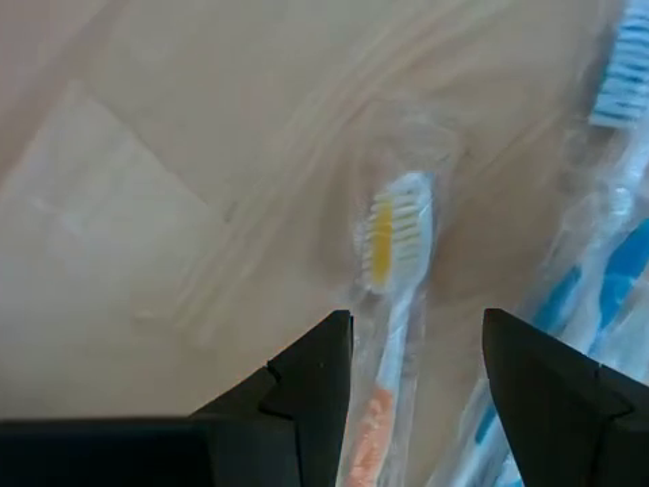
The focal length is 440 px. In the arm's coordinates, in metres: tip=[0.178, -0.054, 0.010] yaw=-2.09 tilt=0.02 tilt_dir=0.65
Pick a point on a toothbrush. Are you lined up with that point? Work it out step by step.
Toothbrush: pixel (399, 229)
Going straight down, the gripper lands at: (409, 287)
Offset right in the image ≈ -0.003 m
Offset up in the image ≈ 0.019 m
Image right, in the arm's axes = (cos(yaw), sin(yaw)) = (cos(-2.09), sin(-2.09)) = (-0.496, -0.868)
Image up, in the arm's axes = (-sin(yaw), cos(yaw)) = (0.868, -0.496)
Move = offset right × image right + offset up × image up = -0.003 × (-0.496, -0.868) + 0.019 × (0.868, -0.496) = (0.018, -0.007) m
Target = tip + move = (0.178, -0.054) + (0.018, -0.007) = (0.196, -0.061) m
Distance to move = √(0.018² + (-0.007)²) = 0.019 m
Lined up (within 0.02 m)? 0.019 < 0.02, so yes
